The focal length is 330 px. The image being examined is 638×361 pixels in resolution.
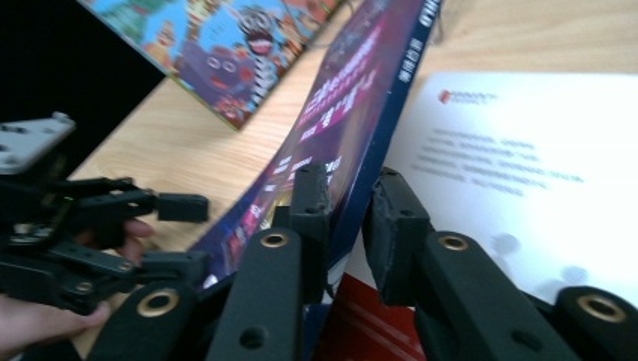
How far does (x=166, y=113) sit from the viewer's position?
1.478ft

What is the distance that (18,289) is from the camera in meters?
0.180

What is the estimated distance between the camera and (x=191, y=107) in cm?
42.5

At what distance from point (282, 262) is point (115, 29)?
0.309 metres

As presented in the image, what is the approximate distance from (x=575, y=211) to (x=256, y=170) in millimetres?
224

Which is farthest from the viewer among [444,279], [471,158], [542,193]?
[471,158]

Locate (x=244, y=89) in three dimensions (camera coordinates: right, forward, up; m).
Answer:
(-0.075, 0.336, 0.095)

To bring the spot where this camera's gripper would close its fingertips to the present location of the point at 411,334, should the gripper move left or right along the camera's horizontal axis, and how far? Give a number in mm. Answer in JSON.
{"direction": "right", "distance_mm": 26}

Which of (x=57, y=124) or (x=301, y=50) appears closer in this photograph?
(x=57, y=124)

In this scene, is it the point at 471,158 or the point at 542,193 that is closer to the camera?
the point at 542,193

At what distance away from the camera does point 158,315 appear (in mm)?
57

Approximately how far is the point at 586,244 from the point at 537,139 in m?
0.053

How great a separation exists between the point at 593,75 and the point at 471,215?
9.3 cm

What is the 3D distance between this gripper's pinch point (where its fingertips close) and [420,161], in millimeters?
74

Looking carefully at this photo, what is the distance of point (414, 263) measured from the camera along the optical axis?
0.077 m

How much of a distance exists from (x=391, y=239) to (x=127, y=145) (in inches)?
18.15

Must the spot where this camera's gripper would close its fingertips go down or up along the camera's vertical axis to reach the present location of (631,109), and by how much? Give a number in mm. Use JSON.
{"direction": "up", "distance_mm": 39}

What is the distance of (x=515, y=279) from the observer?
4.65 inches

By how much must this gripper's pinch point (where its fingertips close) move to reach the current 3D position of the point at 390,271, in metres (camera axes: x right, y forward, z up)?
(0.009, -0.033, -0.014)

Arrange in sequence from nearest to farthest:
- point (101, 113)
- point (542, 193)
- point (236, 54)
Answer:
1. point (542, 193)
2. point (236, 54)
3. point (101, 113)

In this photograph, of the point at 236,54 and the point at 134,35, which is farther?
the point at 236,54

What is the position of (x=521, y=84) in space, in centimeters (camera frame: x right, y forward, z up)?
(10.6, 16.9, 5.0)

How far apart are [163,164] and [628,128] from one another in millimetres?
380

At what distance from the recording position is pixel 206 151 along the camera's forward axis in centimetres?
34.3

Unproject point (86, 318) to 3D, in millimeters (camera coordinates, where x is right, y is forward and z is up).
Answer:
(-154, 216, -91)

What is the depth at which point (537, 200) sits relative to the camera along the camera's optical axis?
13.1 cm

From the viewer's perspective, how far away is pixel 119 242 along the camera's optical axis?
255 mm
